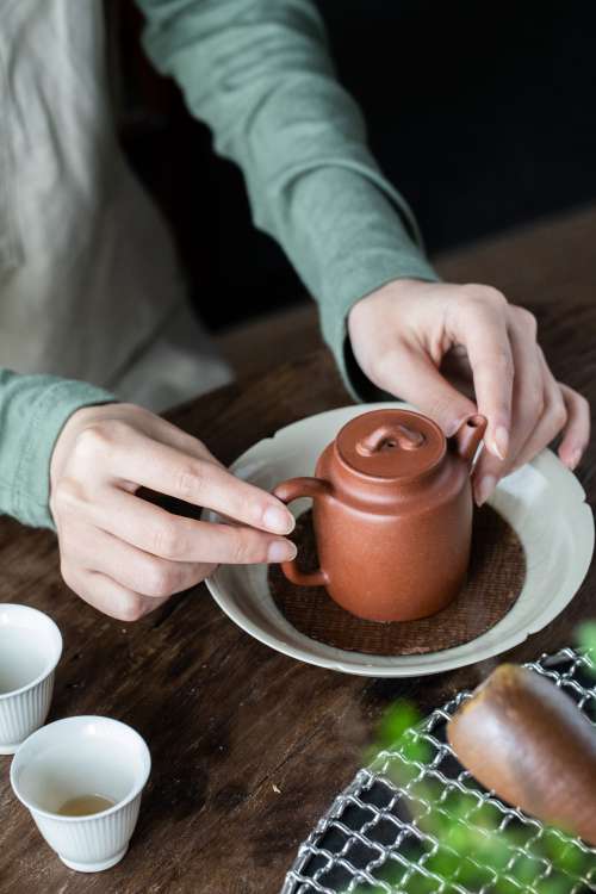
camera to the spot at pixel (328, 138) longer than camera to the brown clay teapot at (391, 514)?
Yes.
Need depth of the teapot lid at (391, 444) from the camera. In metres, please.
0.777
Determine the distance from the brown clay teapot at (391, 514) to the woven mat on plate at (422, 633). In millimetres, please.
72
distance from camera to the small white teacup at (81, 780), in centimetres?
71.8
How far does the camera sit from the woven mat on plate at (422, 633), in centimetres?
79.3
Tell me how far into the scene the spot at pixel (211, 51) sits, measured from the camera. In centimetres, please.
112.1
